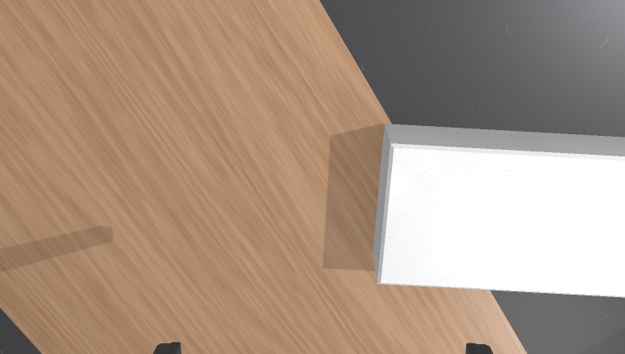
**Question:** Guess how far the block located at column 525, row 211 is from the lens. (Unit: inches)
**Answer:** I'd say 9.2in.

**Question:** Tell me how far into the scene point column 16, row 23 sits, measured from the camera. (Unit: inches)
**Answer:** It's about 9.7in away.

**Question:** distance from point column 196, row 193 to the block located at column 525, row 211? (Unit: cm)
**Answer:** Just about 13.9cm.

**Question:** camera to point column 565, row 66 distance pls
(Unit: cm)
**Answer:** It's roughly 24.6cm from the lens.

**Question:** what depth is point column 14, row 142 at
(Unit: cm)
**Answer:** About 26.5cm from the camera.

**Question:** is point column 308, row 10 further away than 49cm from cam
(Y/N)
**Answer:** N.

